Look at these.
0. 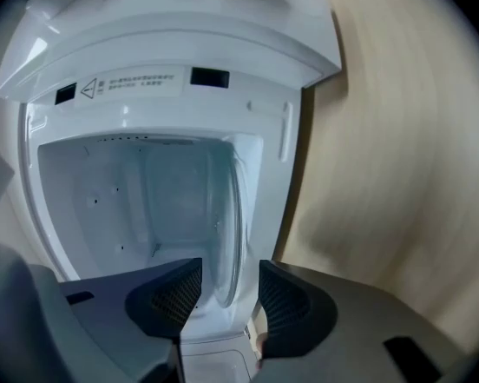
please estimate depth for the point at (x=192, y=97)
Estimated at 6.6 centimetres.
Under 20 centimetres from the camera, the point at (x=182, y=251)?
No.
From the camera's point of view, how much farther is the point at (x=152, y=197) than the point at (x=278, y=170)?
20.4 centimetres farther.
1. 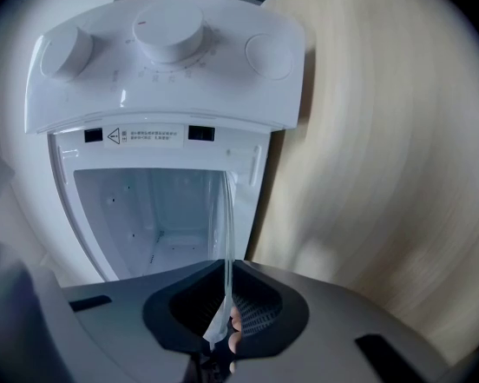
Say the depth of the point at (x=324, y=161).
I'd estimate 9.3 centimetres.
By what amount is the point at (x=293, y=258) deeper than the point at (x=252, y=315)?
Looks like 5.1 centimetres.
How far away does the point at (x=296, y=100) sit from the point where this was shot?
Close to 8.9 centimetres.
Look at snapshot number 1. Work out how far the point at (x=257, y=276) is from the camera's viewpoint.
The depth is 7.4 centimetres.
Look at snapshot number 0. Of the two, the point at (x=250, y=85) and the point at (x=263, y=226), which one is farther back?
My answer is the point at (x=263, y=226).
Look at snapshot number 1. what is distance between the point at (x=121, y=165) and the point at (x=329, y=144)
The distance is about 17.7 centimetres.
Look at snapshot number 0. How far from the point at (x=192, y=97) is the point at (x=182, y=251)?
Around 38.3 centimetres.
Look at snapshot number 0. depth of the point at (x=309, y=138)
That's 10.4 centimetres.
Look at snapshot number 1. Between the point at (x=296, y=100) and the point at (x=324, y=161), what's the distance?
My estimate is 5.2 centimetres.
